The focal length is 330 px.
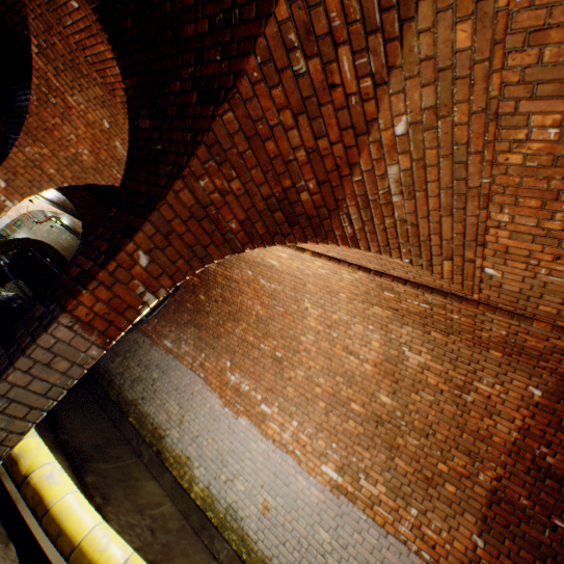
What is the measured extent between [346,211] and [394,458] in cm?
429

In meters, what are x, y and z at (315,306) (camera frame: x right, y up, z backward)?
(0.60, -0.44, -6.23)

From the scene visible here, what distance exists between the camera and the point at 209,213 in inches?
104

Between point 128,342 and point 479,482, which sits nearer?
point 479,482

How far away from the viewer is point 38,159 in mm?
5548

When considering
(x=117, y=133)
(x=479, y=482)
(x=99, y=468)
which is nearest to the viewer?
(x=479, y=482)

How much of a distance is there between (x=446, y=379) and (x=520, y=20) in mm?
4446

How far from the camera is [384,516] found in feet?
16.9

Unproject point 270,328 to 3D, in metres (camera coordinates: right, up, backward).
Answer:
(-0.26, -0.97, -7.15)

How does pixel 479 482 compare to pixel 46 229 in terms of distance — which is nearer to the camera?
pixel 479 482

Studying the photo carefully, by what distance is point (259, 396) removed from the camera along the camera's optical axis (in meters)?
6.87

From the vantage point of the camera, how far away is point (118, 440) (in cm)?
712

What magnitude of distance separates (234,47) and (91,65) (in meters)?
3.63

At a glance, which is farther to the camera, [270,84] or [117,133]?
[117,133]

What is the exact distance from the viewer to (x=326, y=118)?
2.31 metres

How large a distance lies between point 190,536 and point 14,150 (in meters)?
7.06

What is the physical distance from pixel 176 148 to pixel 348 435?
5.30 meters

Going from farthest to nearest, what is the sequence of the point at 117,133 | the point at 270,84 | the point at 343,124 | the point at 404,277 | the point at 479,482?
the point at 117,133, the point at 479,482, the point at 404,277, the point at 343,124, the point at 270,84

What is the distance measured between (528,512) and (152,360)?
25.0ft

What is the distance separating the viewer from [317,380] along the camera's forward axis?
6.40 m

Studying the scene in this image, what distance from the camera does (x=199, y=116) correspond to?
2.31m

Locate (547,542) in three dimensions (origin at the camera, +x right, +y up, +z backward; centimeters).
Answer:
(318, -311, -434)

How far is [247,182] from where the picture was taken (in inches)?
102
